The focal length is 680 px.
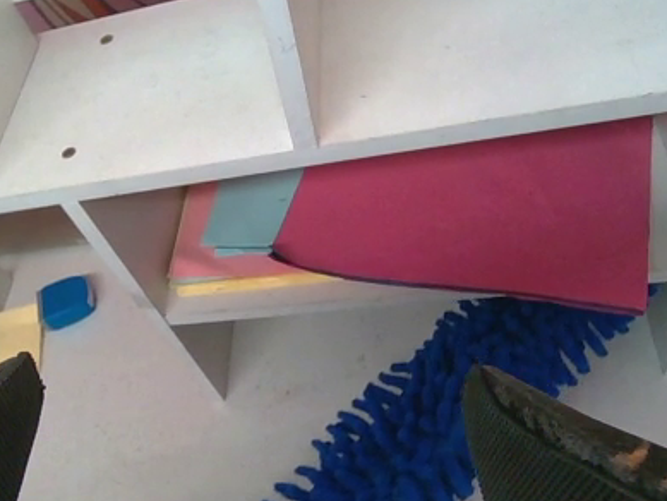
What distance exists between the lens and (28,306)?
612 mm

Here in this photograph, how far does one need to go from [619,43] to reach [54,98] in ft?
0.949

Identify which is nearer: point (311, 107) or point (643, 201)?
point (311, 107)

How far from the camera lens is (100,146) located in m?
0.345

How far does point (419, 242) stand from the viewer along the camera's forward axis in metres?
0.408

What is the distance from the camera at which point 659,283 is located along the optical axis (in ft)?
1.525

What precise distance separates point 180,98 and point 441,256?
0.558 ft

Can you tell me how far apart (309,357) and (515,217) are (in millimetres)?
204

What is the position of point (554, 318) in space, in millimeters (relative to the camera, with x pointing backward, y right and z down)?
(-419, 131, 41)

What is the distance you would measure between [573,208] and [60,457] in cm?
42.0

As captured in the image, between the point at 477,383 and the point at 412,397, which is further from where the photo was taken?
the point at 412,397

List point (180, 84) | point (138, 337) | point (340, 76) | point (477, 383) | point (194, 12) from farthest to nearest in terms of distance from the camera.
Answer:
point (138, 337)
point (194, 12)
point (180, 84)
point (340, 76)
point (477, 383)

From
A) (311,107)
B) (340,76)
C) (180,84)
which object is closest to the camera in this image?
(311,107)

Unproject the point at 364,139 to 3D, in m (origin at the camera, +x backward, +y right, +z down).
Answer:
(-0.307, 0.013, -0.048)

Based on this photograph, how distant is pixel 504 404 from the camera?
130mm

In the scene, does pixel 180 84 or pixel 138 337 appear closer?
pixel 180 84

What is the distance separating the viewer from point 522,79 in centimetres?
30.8

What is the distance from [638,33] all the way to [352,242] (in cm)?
18.2

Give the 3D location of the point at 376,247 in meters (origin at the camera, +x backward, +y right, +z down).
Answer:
(-0.411, 0.025, -0.001)

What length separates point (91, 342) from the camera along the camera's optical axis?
58.5cm

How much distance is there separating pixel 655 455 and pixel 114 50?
37.5 cm

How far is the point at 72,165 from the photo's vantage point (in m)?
0.340

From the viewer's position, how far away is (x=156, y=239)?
1.399 ft
